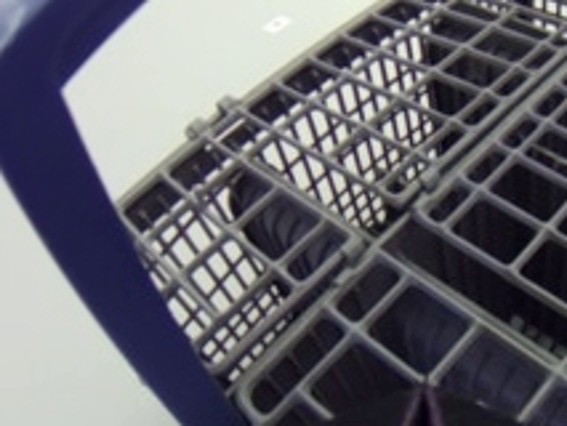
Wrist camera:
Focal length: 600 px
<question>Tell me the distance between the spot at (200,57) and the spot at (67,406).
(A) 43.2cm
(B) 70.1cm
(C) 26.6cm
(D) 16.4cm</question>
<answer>(C)</answer>
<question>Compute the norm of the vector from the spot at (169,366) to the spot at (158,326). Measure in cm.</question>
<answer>0.9cm</answer>
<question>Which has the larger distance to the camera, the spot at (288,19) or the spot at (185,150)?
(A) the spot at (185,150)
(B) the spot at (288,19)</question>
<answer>(B)</answer>
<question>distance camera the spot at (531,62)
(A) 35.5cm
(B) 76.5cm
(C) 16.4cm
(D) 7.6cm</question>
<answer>(C)</answer>
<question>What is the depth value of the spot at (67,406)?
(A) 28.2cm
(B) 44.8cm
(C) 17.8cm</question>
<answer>(A)</answer>
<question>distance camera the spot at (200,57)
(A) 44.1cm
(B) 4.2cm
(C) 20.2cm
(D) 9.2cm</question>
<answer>(A)</answer>
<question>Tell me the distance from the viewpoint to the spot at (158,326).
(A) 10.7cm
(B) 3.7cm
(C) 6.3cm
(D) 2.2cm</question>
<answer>(A)</answer>
